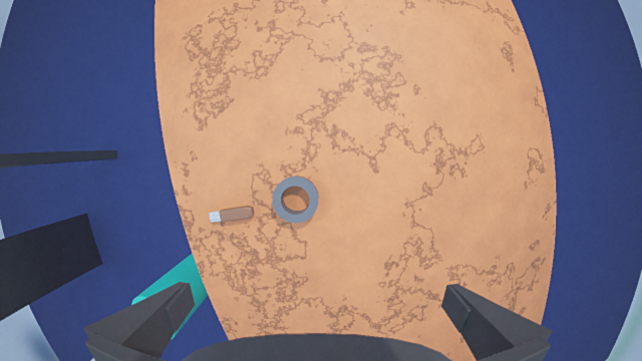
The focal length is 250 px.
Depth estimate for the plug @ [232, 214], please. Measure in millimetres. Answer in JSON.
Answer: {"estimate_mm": 284}
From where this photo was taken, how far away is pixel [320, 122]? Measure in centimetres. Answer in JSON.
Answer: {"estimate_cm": 28.5}
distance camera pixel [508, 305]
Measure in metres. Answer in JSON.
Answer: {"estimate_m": 0.310}
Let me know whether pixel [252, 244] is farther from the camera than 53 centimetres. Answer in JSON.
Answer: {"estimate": false}
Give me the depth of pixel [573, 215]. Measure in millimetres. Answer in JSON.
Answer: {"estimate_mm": 1248}
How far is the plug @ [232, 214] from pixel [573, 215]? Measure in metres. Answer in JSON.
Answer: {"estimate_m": 2.288}
